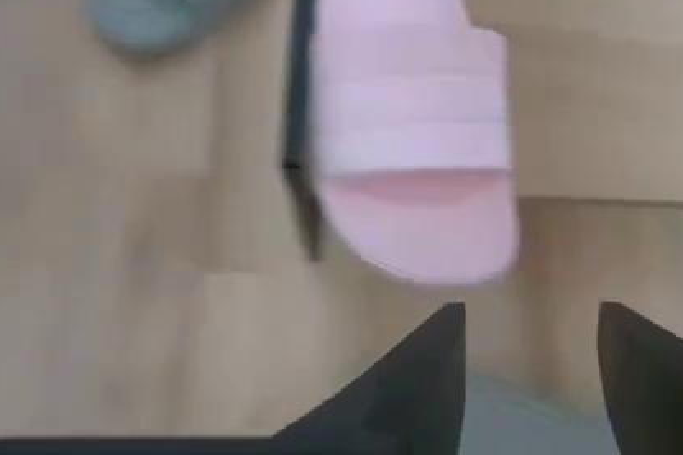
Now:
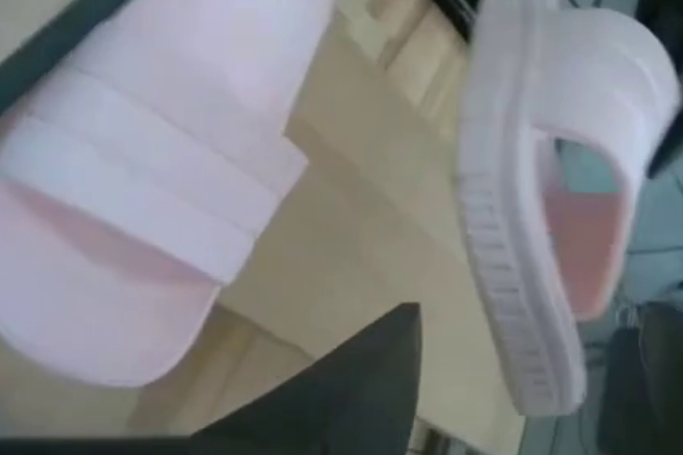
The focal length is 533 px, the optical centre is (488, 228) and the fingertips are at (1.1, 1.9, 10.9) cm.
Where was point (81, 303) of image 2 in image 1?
[427, 232]
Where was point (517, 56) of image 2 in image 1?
out of view
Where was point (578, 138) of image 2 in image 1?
out of view
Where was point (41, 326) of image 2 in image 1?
[415, 258]
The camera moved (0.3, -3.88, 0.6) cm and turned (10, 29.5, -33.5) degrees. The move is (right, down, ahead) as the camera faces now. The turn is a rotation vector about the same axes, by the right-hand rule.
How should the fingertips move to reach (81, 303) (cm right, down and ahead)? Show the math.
Match in image 1: (427, 232)
Lens distortion: small
Without the rotation = (427, 232) rotated by (-10, -29.5, 33.5) degrees = (96, 199)
Disparity in y = 199 - 303 = -104 px
Pixels from centre = 199 - 228 = -29 px
Depth = (focal length * move down - pixels from centre * move ahead) / disparity = (533 * (-3.88) - (-29) * 0.6) / (-104) = (-2068.04 - (-17.4)) / (-104) = -2050.64 / (-104) = 19.7 cm
Right of the camera ~ -15.3 cm
Down from the camera ~ 2.8 cm
From the fingertips = (right, down, depth) - fingertips = (-15.3, 2.8, 19.7) - (1.1, 1.9, 10.9) = (-16.4, 0.9, 8.8) cm
Between the fingers? no
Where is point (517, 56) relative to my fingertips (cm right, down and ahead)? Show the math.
Match in image 1: out of view, so can't triangulate
Depth by eye ~ 15.6 cm
Right of the camera = (x - centre x) * depth / focal length = (517 - 488) * 15.6 / 533 = 0.8 cm
Down from the camera = (y - centre y) * depth / focal length = (56 - 228) * 15.6 / 533 = -5.0 cm
From the fingertips = (right, down, depth) - fingertips = (0.8, -5.0, 15.6) - (1.1, 1.9, 10.9) = (-0.3, -6.9, 4.7) cm
Between the fingers? no
